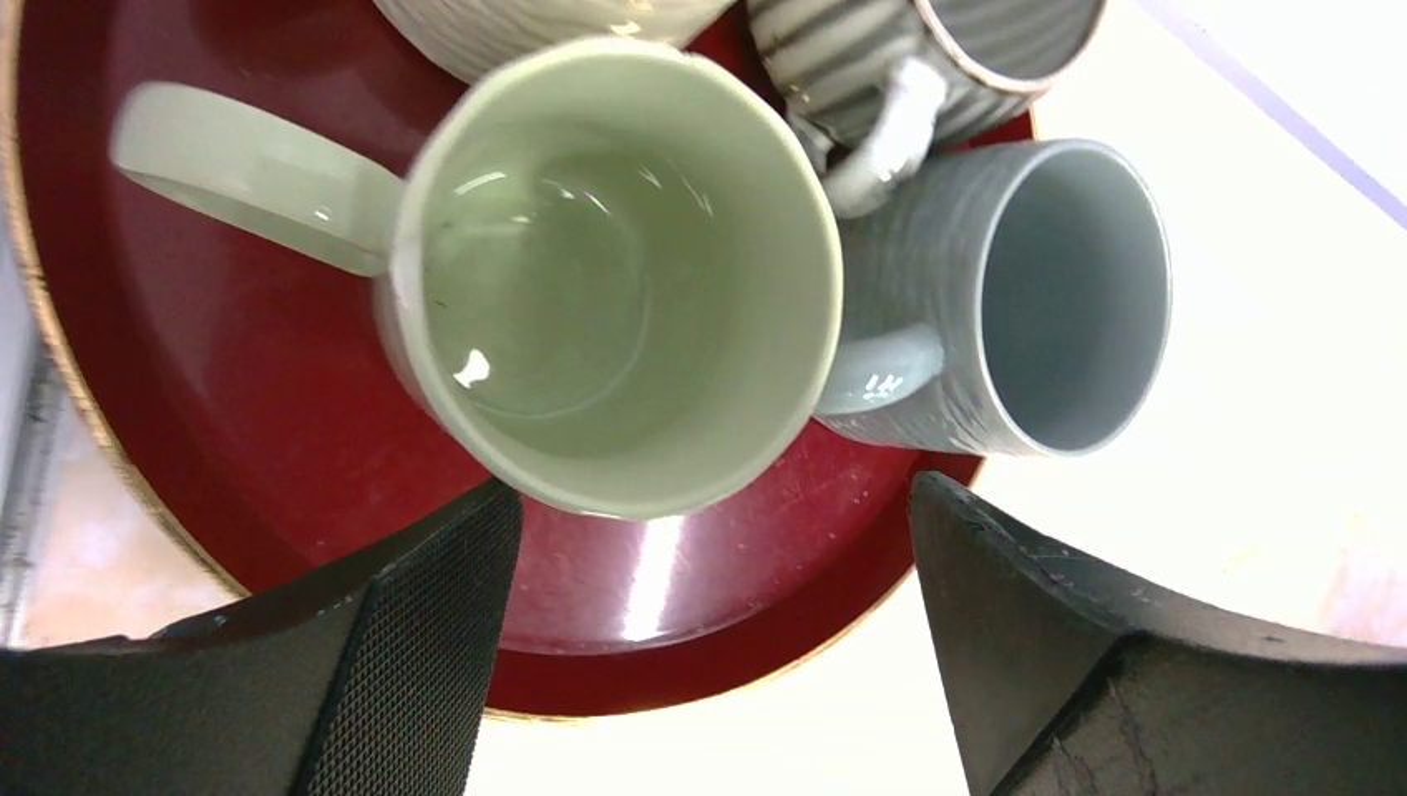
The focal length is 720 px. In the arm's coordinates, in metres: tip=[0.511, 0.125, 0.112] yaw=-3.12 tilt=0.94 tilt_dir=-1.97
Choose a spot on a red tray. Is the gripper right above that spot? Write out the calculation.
Red tray: at (286, 460)
Where the gripper would land: (715, 491)
Error right in the picture ~ -0.080 m
Error up in the picture ~ 0.003 m
Picture right, in the arm's axes = (cos(yaw), sin(yaw)) = (cos(-3.12), sin(-3.12)) = (-1.000, -0.022)
Picture up, in the arm's axes = (-sin(yaw), cos(yaw)) = (0.022, -1.000)
Move = error right * picture right + error up * picture up = -0.080 * (-1.000, -0.022) + 0.003 * (0.022, -1.000) = (0.080, -0.001) m
New position = tip + move = (0.511, 0.125) + (0.080, -0.001) = (0.591, 0.124) m
Length of the move = sqrt(0.080**2 + (-0.001)**2) = 0.080 m
Lined up (within 0.02 m)? 0.080 >= 0.02, so no
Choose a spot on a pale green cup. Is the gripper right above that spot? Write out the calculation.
Pale green cup: at (608, 315)
Where the gripper would land: (715, 491)
Error right in the picture ~ 0.000 m
Error up in the picture ~ 0.041 m
Picture right, in the arm's axes = (cos(yaw), sin(yaw)) = (cos(-3.12), sin(-3.12)) = (-1.000, -0.022)
Picture up, in the arm's axes = (-sin(yaw), cos(yaw)) = (0.022, -1.000)
Move = error right * picture right + error up * picture up = 0.000 * (-1.000, -0.022) + 0.041 * (0.022, -1.000) = (0.001, -0.041) m
New position = tip + move = (0.511, 0.125) + (0.001, -0.041) = (0.512, 0.084) m
Length of the move = sqrt(0.001**2 + (-0.041)**2) = 0.041 m
Lined up (within 0.02 m)? 0.041 >= 0.02, so no
